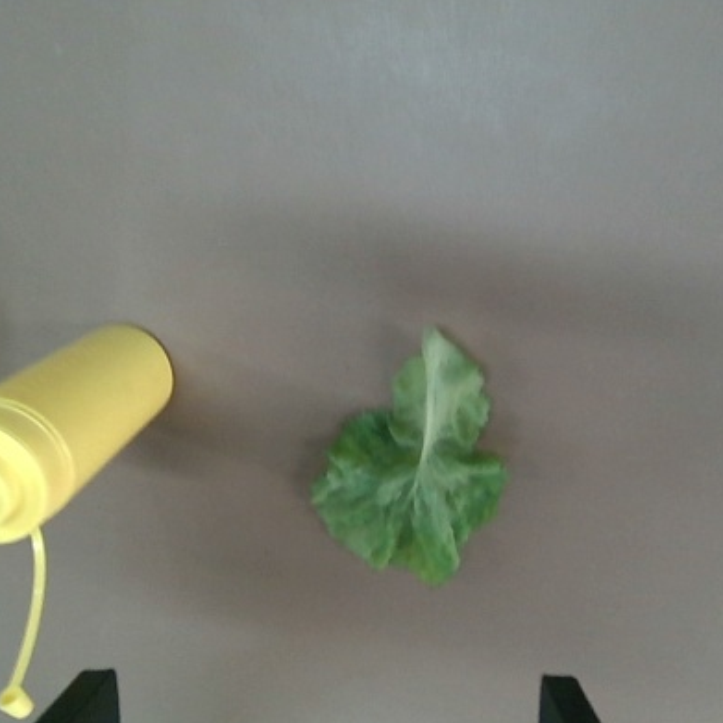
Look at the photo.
To move the yellow squeeze bottle at pixel 2,463 toward the middle of the image, do I slide it left or right? Answer: Right
Which direction, left or right, do you sweep the yellow squeeze bottle at pixel 2,463 to get it farther from the gripper, as the camera sees it? Answer: Left
If a point cloud filter discards everything nearer than a cutoff distance, which of the green lettuce leaf at pixel 405,490 or the yellow squeeze bottle at pixel 2,463 could survive while the other is cut? Answer: The green lettuce leaf
